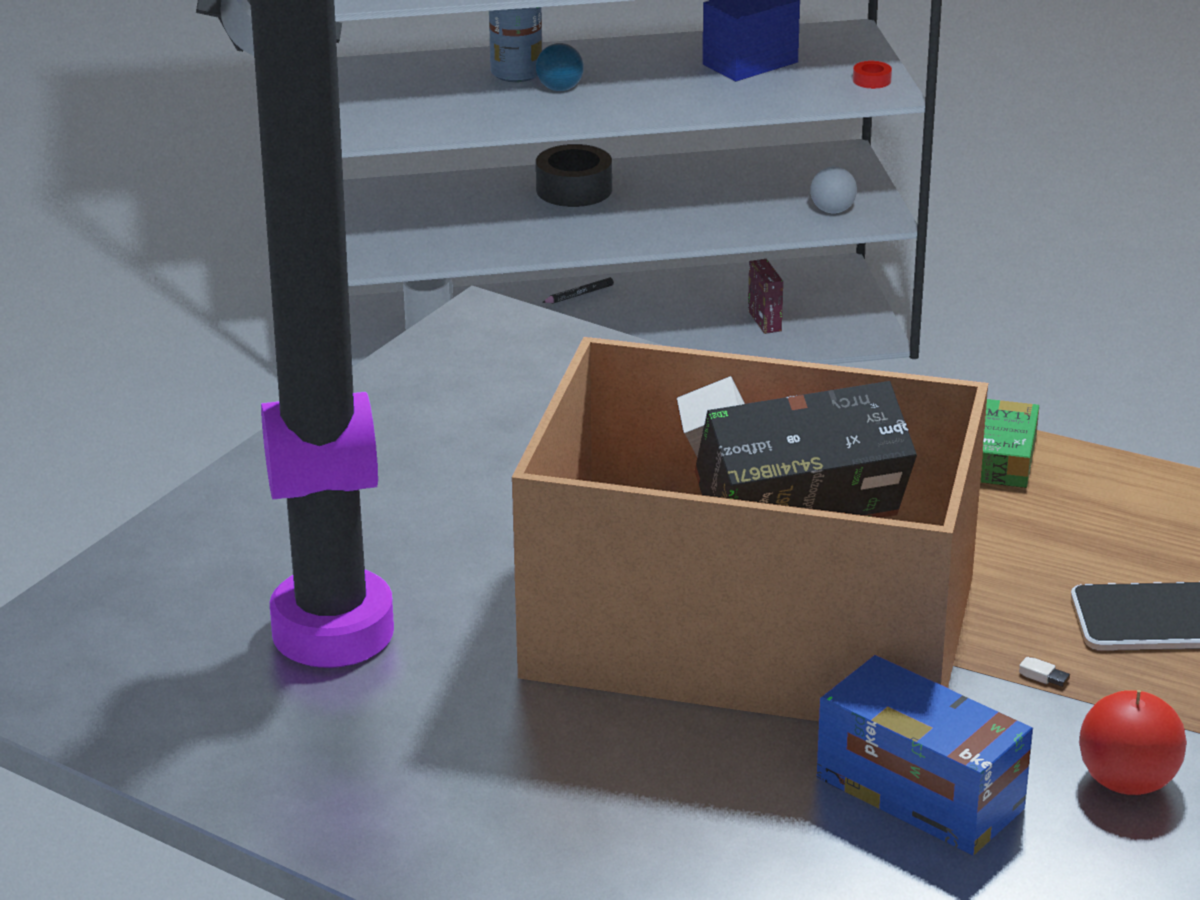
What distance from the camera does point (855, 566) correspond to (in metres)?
1.75

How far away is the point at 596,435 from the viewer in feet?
6.49

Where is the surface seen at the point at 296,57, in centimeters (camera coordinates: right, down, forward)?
(-18.5, -24.0, 159.6)

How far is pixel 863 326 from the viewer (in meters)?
3.88

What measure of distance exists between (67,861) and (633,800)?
1.31 meters

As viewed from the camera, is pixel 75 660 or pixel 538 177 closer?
pixel 75 660

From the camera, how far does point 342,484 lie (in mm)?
1813

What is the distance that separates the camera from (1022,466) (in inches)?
81.30

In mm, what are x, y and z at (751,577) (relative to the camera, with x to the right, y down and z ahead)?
(103, 86, 1772)

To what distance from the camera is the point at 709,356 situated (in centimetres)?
191.7

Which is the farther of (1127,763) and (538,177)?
(538,177)

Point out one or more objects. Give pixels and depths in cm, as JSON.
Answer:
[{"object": "box", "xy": [924, 753], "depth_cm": 169.0}]

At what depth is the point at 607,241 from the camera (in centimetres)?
369.7

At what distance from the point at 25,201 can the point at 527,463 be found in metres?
2.68

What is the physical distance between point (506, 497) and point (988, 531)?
37.8 centimetres

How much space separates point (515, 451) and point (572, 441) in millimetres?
218

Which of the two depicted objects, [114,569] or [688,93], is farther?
[688,93]

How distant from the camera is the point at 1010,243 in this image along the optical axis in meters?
4.13
